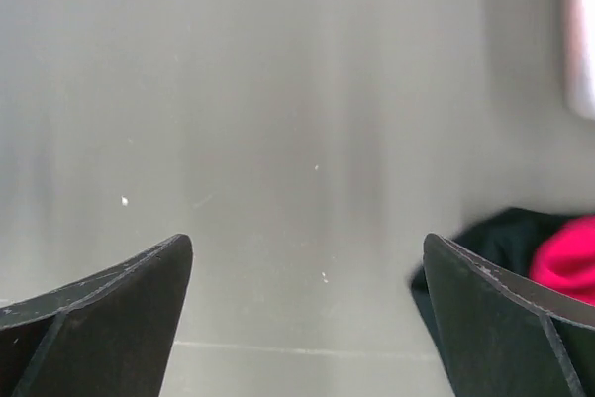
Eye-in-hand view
For this image, determine the depth of the red cloth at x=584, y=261. Tell me briefly. Depth: 0.265 m.
lateral offset of the red cloth from the gripper fingers? Tell me briefly. For the red cloth: 0.189 m to the right.
